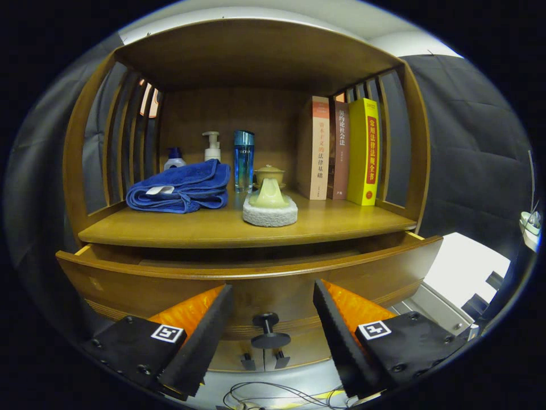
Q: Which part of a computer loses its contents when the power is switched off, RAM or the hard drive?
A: RAM
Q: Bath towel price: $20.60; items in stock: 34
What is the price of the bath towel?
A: The bath towel costs $20.60.
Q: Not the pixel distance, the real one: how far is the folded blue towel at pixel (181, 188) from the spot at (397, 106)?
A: 104.0 cm.
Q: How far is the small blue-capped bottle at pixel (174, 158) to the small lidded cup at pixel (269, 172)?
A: 26.5 cm.
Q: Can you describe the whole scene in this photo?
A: A wooden cabinet with an open shelf holds a folded blue towel, some bottles, a pale green object with a white fuzzy base, a small lidded pot and three upright books. Below the shelf is a drawer that is partly open. Two black and orange gripper fingers with printed markers reach in from the bottom of the view.
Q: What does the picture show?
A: It shows a fisheye view of a wooden cabinet shelf with a towel, bottles and books on it, seen from behind a two-fingered gripper.
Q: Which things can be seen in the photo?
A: A wooden cabinet with a drawer, a blue towel, bottles, a small lidded pot, a pale green object with a fuzzy base, three books, cables and gripper fingers.
